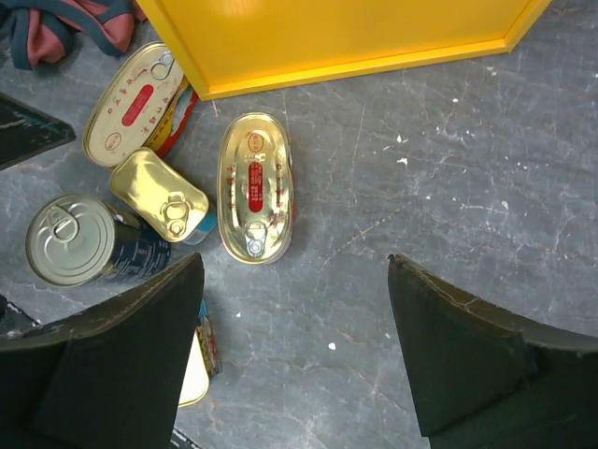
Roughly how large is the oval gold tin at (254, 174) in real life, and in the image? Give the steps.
Actual size: about 14.6 cm
Endpoints: (253, 113), (257, 263)
Apparent size = sqrt((257 - 253)^2 + (263 - 113)^2) = 150 px
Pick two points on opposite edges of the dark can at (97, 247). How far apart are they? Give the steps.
Actual size: about 6.4 cm
Endpoints: (94, 198), (100, 277)
Apparent size = sqrt((100 - 94)^2 + (277 - 198)^2) = 79 px
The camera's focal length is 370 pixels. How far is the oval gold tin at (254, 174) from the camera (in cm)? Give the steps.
Depth = focal length * actual size / apparent size = 370 * 14.6 / 150 = 36.0 cm
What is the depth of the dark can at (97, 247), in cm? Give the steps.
Depth = focal length * actual size / apparent size = 370 * 6.4 / 79 = 30.0 cm
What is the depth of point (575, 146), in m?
0.375
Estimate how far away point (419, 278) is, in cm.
11.6
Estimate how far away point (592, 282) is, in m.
0.352
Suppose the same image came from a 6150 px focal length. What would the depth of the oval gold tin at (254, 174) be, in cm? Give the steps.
Depth = focal length * actual size / apparent size = 6150 * 14.6 / 150 = 598.6 cm
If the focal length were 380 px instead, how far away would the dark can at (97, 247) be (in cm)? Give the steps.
Depth = focal length * actual size / apparent size = 380 * 6.4 / 79 = 30.8 cm
